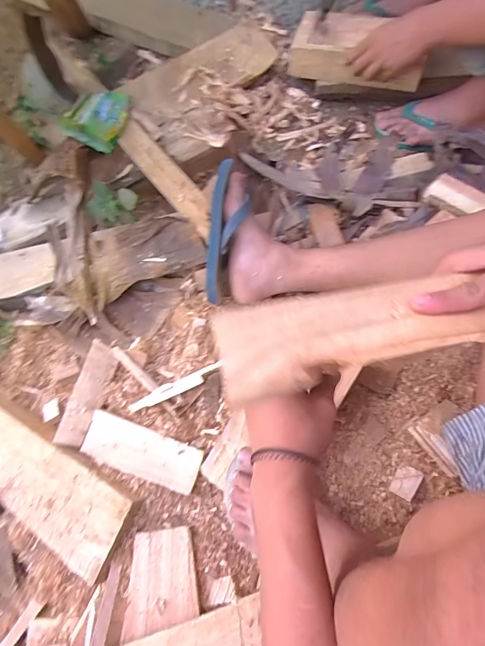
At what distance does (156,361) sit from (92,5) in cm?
89.1

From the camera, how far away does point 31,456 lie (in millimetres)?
587

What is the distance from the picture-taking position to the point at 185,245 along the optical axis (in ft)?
2.09

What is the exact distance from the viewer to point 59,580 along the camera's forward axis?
1.716 ft

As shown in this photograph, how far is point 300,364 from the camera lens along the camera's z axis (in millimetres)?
247

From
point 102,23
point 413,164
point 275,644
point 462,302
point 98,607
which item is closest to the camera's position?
point 275,644

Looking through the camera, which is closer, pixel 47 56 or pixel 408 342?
pixel 408 342

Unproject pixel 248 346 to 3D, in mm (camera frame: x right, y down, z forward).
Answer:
(5, 17, 252)

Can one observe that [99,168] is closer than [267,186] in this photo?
No

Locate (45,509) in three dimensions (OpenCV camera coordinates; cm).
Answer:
(-30.8, 29.1, 54.8)

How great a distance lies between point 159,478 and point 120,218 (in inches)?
19.18

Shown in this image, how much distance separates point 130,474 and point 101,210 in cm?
48.5

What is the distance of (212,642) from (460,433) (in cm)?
38.4

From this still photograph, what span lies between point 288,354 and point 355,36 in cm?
81.1

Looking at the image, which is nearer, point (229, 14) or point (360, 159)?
point (360, 159)

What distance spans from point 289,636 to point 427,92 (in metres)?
0.92

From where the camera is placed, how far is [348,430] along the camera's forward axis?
1.640 feet

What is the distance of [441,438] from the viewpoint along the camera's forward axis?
1.445 feet

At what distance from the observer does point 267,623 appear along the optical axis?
22.3cm

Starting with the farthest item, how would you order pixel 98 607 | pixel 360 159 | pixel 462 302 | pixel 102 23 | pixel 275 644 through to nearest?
pixel 102 23 → pixel 360 159 → pixel 98 607 → pixel 462 302 → pixel 275 644

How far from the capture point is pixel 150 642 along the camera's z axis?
42.6 cm

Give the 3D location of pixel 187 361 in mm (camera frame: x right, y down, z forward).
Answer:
(-94, 65, 599)

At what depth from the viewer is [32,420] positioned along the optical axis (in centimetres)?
64.9
